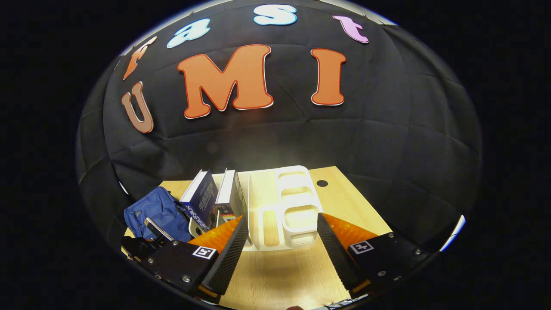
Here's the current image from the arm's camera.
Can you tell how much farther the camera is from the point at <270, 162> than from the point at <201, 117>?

7.2 inches more distance.

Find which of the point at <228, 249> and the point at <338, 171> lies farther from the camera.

The point at <338, 171> lies farther out.

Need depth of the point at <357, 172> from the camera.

It's roughly 30.0 inches from the lens.

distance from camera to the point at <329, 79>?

It's 17.5 inches away.

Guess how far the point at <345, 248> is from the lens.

2.7 inches.

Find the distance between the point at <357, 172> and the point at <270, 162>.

About 21.7 inches, straight-line.

